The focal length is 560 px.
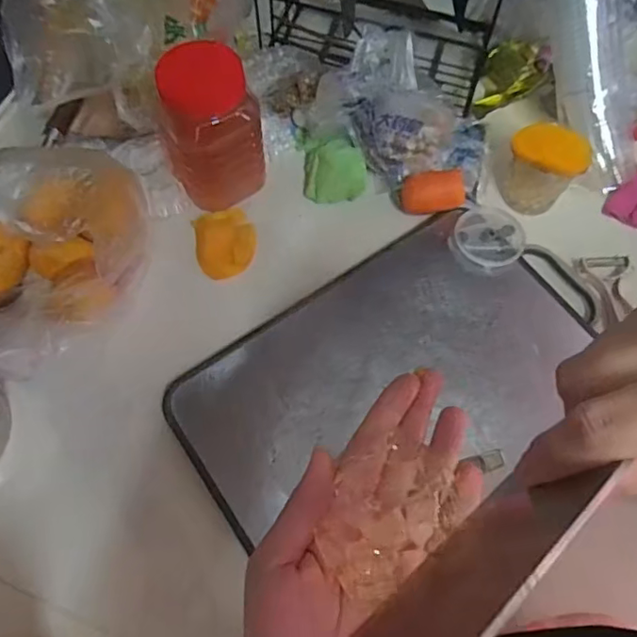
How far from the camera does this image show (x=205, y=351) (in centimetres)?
63.4

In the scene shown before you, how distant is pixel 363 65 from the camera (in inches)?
24.17

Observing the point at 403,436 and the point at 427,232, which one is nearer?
the point at 403,436

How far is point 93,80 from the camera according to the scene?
1.903 ft

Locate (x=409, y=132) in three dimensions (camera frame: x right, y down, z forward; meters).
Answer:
(0.106, -0.217, 0.655)

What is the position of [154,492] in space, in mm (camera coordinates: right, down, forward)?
(-164, 173, 560)

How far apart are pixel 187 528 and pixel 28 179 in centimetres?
37.7

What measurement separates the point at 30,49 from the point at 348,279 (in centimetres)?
41.3

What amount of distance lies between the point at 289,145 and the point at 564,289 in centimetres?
38.9

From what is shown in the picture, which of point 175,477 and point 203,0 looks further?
point 203,0

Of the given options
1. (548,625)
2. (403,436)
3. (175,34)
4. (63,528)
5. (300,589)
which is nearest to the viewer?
(300,589)

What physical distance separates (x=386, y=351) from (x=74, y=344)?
321 millimetres

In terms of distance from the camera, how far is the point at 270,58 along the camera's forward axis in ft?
2.254

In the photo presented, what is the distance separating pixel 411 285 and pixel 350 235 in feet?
0.387

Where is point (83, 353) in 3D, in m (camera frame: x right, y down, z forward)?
(-0.235, 0.035, 0.561)

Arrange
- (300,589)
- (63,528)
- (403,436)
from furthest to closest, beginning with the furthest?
(63,528), (403,436), (300,589)

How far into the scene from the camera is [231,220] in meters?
0.695

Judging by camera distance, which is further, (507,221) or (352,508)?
(507,221)

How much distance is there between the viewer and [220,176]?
2.206ft

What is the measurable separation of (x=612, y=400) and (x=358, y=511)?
13.5 cm

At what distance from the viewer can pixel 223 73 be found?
23.53 inches

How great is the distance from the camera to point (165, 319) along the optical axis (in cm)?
62.0

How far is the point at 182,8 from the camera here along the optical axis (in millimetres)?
637
